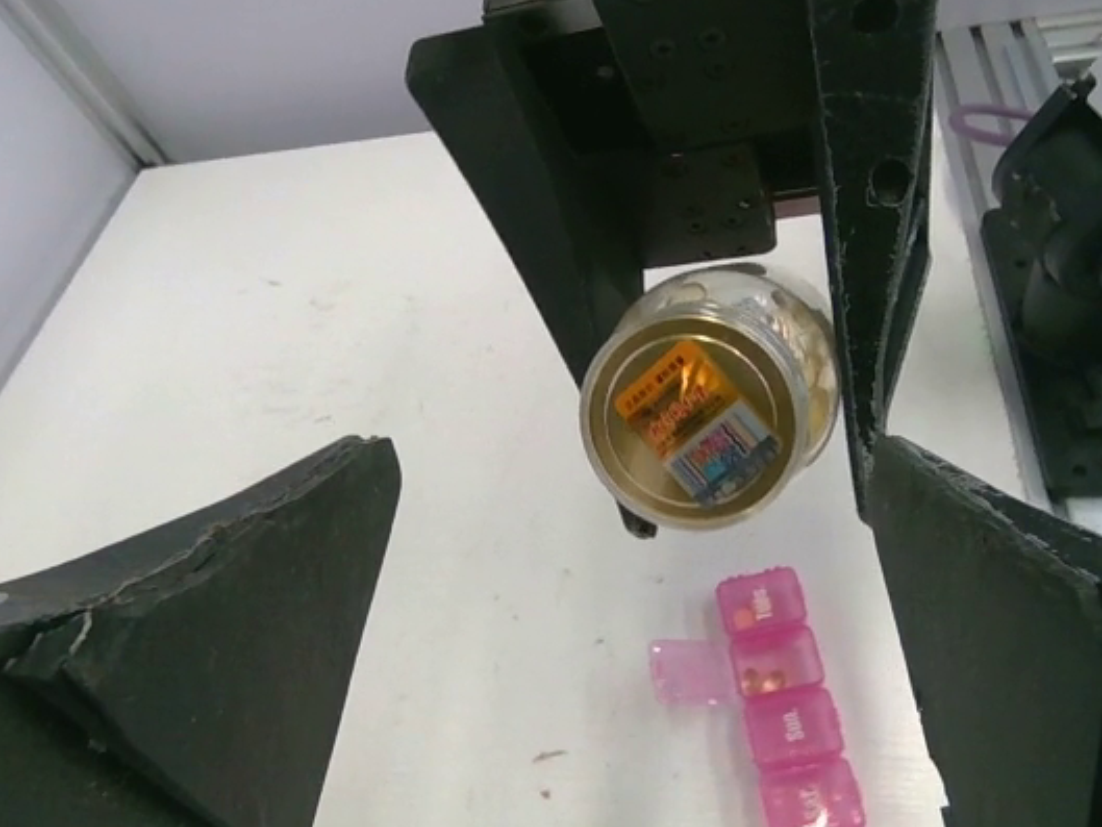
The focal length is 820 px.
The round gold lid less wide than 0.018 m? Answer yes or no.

No

